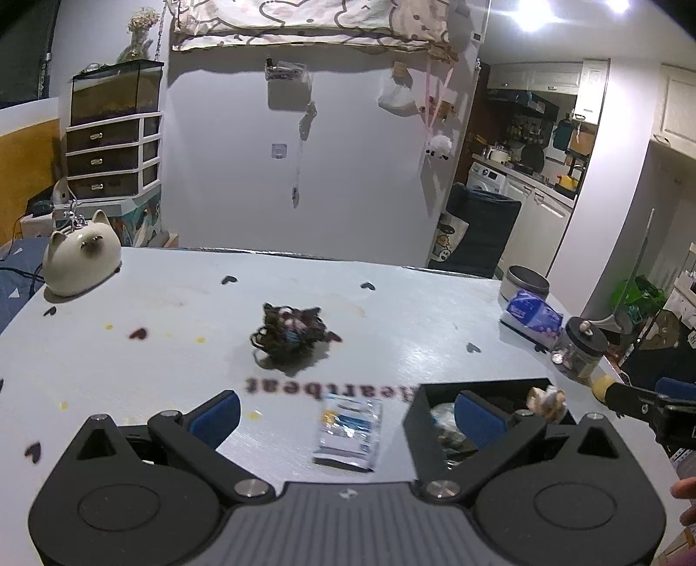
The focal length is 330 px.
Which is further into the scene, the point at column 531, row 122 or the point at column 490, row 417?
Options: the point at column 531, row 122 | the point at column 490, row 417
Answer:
the point at column 531, row 122
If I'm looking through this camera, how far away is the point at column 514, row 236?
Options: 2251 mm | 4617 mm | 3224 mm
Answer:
2251 mm
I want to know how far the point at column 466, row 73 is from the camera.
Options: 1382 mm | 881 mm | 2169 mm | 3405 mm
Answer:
881 mm
